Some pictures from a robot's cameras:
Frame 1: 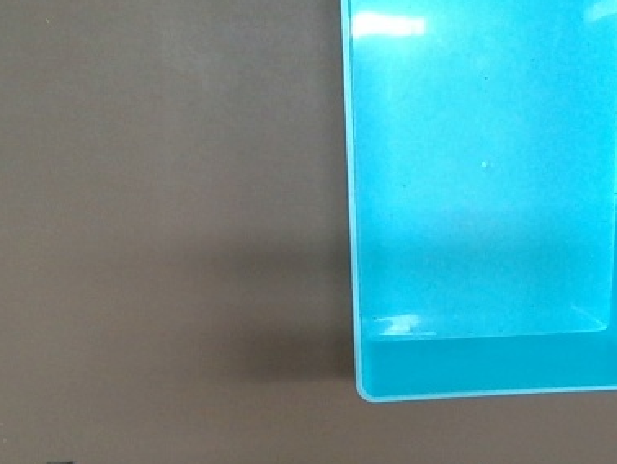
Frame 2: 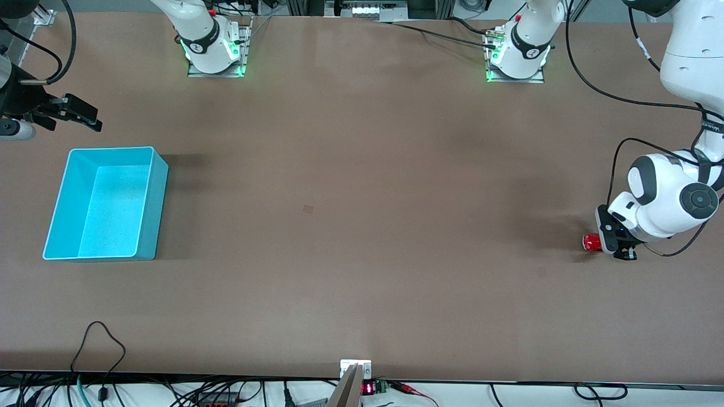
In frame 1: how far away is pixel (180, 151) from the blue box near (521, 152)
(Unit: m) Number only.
0.28
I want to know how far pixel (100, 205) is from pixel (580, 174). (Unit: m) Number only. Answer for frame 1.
0.41
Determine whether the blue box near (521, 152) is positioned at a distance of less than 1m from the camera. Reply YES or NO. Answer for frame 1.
YES.
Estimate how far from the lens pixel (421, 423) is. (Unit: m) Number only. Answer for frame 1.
0.57
